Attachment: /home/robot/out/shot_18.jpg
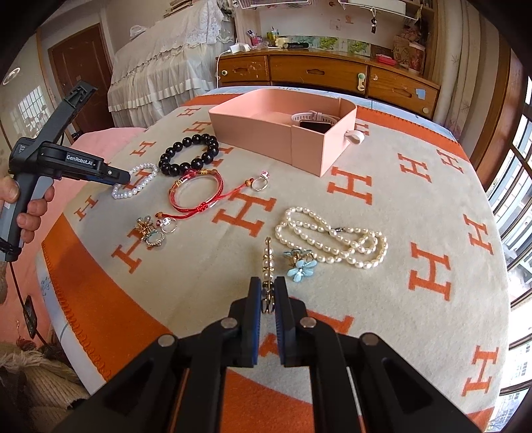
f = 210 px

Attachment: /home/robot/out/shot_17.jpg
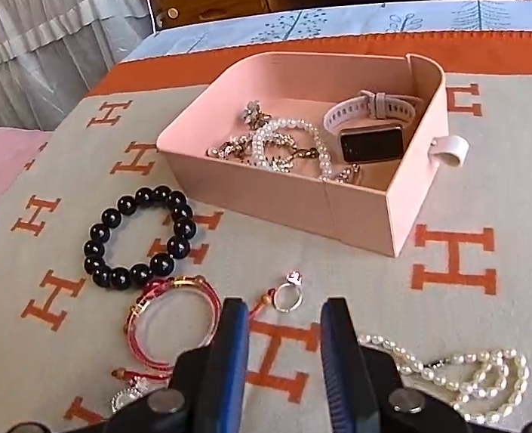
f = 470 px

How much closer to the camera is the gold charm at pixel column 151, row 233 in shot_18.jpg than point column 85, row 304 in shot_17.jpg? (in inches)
4.8
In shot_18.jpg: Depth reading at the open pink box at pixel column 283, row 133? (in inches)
7.5
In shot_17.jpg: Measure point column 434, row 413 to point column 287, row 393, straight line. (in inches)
5.8
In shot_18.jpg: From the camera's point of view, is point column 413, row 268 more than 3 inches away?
yes
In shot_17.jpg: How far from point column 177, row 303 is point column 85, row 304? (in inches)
2.9
